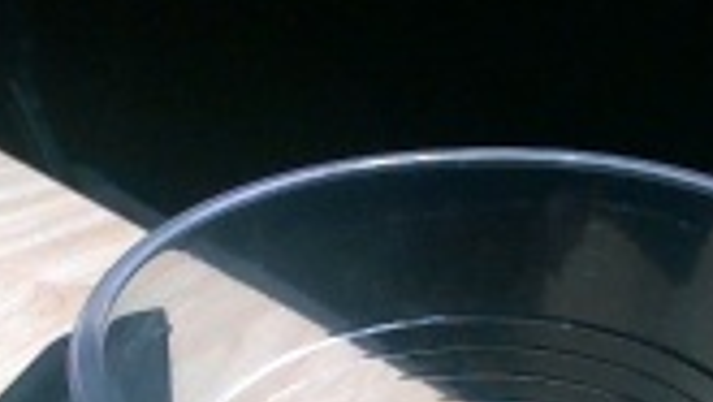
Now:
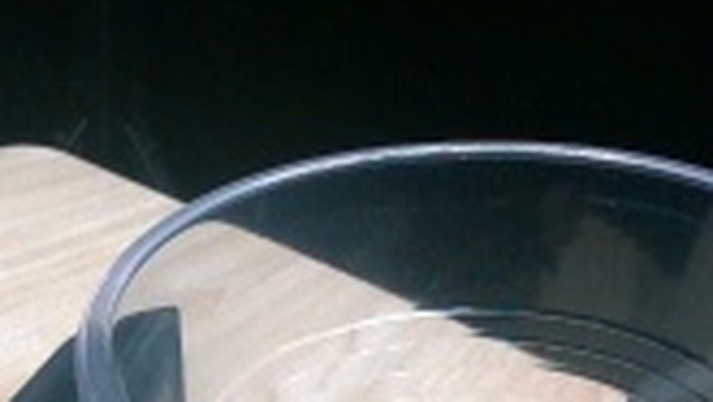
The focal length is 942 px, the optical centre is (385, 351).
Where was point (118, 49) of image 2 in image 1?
[9, 0]
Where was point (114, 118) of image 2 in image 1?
out of view
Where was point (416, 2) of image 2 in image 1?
out of view
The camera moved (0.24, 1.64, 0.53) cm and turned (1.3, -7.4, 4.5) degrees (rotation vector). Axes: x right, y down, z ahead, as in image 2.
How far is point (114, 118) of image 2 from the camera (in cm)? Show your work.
Same point in image 1: out of view, so can't triangulate
Depth by eye ≈ 136.3 cm
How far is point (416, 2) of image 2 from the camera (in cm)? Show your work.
Same point in image 1: out of view, so can't triangulate
Depth by eye ≈ 100.0 cm
